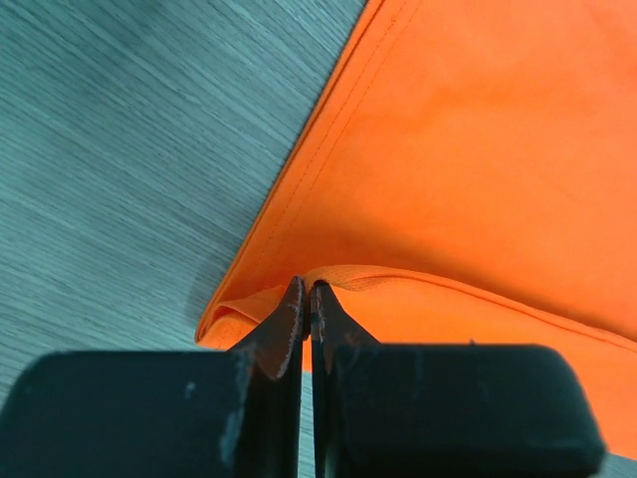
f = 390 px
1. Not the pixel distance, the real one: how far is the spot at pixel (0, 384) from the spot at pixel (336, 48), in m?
Straight line: 0.192 metres.
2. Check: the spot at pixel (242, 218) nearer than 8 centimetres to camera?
nope
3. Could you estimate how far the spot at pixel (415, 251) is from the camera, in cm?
It's roughly 21.5 centimetres from the lens.
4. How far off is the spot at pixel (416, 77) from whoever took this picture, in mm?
That's 186 millimetres.
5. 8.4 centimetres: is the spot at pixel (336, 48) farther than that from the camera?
yep
